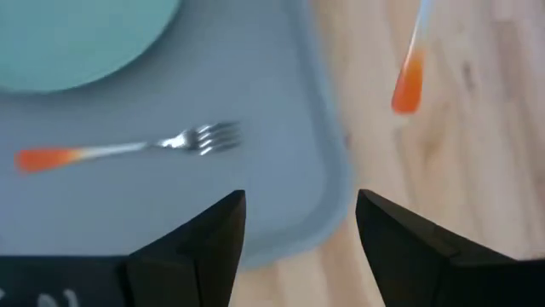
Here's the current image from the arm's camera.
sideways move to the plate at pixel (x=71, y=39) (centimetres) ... 20 to the left
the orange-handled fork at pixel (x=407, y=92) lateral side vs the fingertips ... right
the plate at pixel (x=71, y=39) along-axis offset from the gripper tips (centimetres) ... 18
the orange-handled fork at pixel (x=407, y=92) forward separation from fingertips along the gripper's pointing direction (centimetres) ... 20
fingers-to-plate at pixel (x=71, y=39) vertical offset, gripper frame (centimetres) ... 7 up
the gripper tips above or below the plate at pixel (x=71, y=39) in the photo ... below
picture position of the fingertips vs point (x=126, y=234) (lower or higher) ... higher
